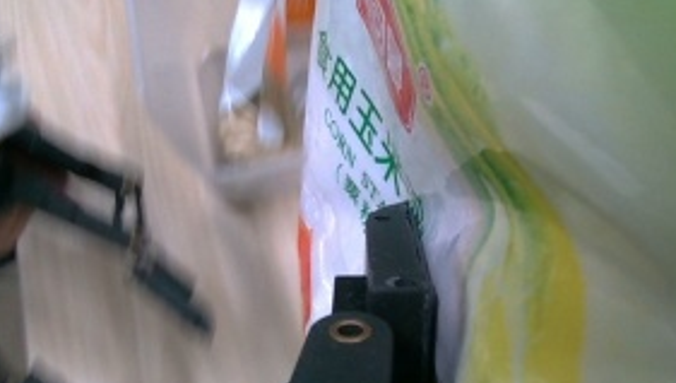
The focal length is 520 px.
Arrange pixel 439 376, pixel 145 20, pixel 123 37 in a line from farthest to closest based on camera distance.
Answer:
pixel 123 37 → pixel 145 20 → pixel 439 376

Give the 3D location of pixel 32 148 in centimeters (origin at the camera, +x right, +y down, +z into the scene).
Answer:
(-10.8, -1.5, 19.0)

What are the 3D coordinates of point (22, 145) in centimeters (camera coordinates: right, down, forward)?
(-11.0, -1.6, 18.9)

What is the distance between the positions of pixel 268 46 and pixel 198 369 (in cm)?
17.1

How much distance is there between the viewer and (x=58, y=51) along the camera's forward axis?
0.380 m

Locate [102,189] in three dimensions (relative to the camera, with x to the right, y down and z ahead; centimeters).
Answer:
(-8.8, -0.1, 20.1)

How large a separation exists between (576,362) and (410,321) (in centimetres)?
2.3

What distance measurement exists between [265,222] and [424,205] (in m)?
0.223

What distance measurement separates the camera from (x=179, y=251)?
11.86 inches

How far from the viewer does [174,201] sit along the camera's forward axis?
0.318 meters

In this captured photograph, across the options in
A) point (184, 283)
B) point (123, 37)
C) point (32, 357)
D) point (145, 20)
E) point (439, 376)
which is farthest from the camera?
point (123, 37)

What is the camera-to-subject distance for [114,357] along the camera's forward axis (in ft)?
0.900

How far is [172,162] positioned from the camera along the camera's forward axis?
33.1cm

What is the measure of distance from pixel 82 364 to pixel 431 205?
0.822 feet

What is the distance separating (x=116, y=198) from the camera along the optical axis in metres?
0.204

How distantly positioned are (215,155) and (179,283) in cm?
14.1

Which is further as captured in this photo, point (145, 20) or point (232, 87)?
point (145, 20)

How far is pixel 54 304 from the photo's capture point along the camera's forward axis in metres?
0.290

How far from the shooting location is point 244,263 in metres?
0.296

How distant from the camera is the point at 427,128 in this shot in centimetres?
9.1

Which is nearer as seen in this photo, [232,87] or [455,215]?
[455,215]

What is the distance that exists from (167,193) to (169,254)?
40mm

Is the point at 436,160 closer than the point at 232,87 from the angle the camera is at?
Yes
